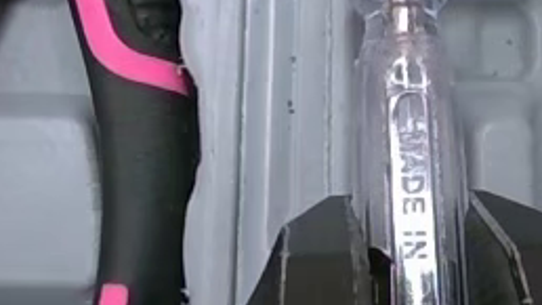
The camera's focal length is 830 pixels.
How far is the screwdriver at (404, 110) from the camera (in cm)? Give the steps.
Real size ≈ 1.2 cm
Edges: (357, 113), (452, 108)
Size in the image = √((452 − 357)² + (113 − 108)²) = 95 px
Depth = focal length × real size / size in the image = 830 × 1.2 / 95 = 10.5 cm
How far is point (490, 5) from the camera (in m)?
0.14
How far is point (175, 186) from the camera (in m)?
0.12
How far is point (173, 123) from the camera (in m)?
0.12
